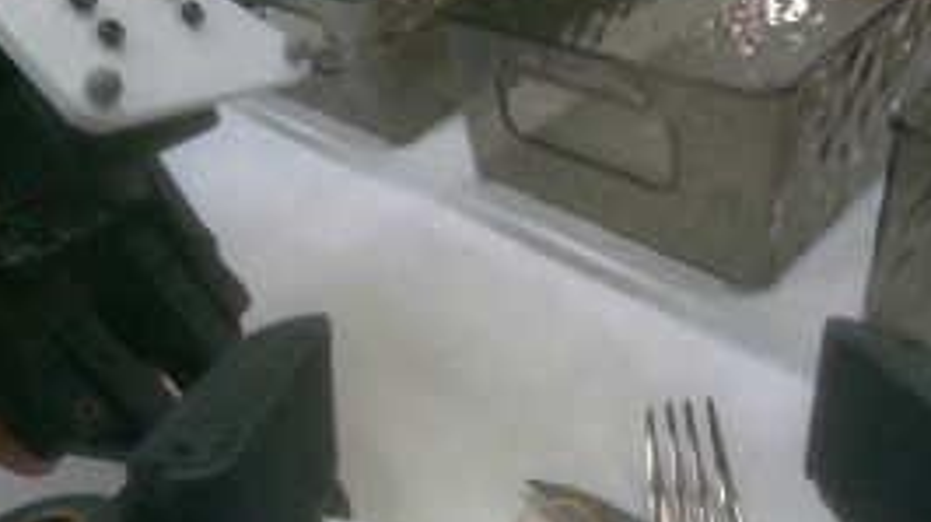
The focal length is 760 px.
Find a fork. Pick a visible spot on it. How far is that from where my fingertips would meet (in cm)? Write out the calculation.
Where the fingertips would meet: pixel (563, 356), depth ≈ 11.2 cm
Fork: pixel (698, 516), depth ≈ 20.6 cm
Forward = object depth − fingertip depth = 20.6 − 11.2 = 9.4 cm
Right of the fingertips ≈ 4.4 cm
Down from the fingertips ≈ 4.9 cm
Total distance = √(forward² + right² + down²) = √(9.4² + 4.4² + 4.9²) = 11.5 cm
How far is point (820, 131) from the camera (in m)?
0.244
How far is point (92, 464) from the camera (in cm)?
25.5
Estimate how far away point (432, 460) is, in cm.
23.5
